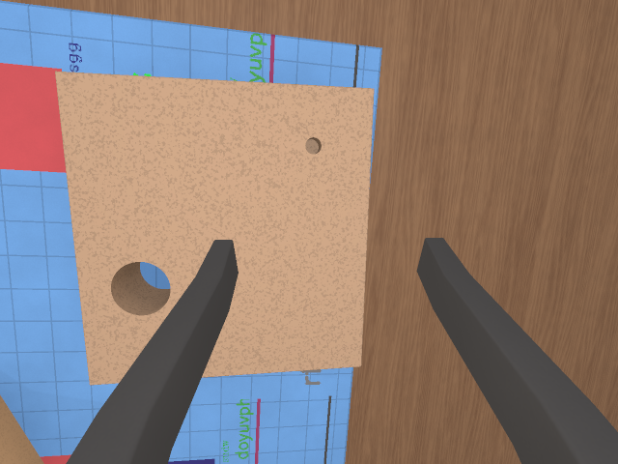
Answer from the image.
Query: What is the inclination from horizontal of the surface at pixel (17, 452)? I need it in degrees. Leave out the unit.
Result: 90
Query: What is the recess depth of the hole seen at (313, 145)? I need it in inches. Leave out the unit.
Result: 0.4
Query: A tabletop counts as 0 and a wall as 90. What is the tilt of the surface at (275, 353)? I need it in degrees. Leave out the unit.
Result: 0
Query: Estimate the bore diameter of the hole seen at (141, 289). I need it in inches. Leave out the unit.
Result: 1.3
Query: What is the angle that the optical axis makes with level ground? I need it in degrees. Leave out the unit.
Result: 77
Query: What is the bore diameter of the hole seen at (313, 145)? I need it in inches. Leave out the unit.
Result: 0.4
